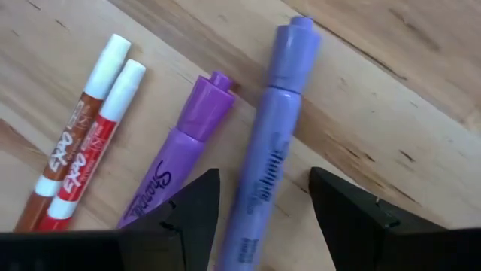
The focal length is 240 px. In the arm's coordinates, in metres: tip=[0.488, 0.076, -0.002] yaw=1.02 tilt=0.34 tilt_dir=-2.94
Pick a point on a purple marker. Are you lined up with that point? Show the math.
Purple marker: at (264, 169)
Spot straight below the gripper: (267, 176)
Error right in the picture ≈ 0.000 m
Error up in the picture ≈ 0.007 m
Picture right, in the arm's axes = (cos(yaw), sin(yaw)) = (cos(1.02), sin(1.02)) = (0.523, 0.852)
Picture up, in the arm's axes = (-sin(yaw), cos(yaw)) = (-0.852, 0.523)
Move = error right · picture right + error up · picture up = 0.000 · (0.523, 0.852) + 0.007 · (-0.852, 0.523) = (-0.006, 0.004) m
New position = tip + move = (0.488, 0.076) + (-0.006, 0.004) = (0.482, 0.080) m
Length of the move = √((-0.006)² + 0.004²) = 0.007 m
Lined up (within 0.02 m)? 0.007 < 0.02, so yes
